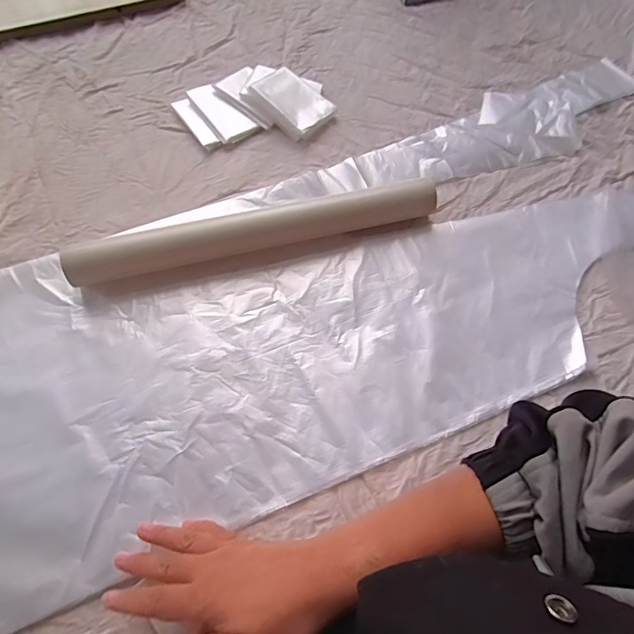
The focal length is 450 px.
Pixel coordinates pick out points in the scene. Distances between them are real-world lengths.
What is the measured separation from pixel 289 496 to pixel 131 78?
0.52 meters

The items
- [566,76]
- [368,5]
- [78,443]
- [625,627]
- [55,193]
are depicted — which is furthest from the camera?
[368,5]

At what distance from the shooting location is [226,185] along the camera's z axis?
0.49 metres

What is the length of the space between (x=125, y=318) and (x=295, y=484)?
21.8 centimetres

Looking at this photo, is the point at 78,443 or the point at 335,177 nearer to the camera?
the point at 78,443

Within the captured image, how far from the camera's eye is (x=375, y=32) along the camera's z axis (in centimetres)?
60.2

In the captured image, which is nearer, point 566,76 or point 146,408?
point 146,408

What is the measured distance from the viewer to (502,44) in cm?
59.3

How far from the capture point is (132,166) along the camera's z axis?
1.628ft

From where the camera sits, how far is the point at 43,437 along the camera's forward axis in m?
0.37

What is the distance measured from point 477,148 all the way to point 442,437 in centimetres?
33.2

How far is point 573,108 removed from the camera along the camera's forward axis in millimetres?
533

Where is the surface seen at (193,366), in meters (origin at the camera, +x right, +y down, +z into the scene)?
(-0.111, 0.044, 0.403)

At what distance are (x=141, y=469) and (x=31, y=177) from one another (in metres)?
0.34

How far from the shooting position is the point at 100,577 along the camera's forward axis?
0.34 m

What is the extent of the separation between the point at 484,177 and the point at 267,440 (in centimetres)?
36.9

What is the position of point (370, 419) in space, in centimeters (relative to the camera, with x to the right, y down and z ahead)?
(4.7, 8.9, 39.0)

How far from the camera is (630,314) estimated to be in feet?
1.44

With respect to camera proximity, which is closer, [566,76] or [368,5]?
[566,76]

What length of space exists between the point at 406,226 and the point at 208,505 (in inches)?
12.85

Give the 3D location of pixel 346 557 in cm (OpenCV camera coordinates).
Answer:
(1.8, 14.8, 27.6)

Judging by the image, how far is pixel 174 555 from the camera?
31.6 centimetres

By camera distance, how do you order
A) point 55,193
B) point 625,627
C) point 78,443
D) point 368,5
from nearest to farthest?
point 625,627, point 78,443, point 55,193, point 368,5
